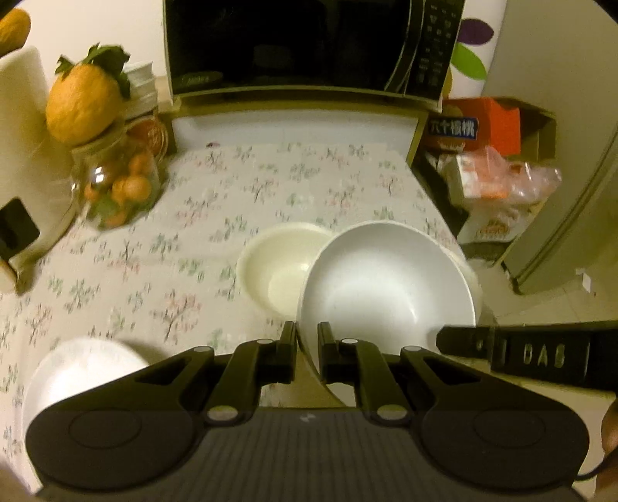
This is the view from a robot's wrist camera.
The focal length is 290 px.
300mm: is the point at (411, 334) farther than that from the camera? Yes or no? no
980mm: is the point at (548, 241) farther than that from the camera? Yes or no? no
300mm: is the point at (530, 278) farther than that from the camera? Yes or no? yes
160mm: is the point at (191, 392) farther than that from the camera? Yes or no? no
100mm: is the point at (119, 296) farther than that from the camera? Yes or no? yes
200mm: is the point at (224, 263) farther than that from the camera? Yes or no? yes
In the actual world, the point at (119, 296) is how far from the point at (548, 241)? around 933mm
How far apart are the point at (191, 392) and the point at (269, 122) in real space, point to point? around 491mm
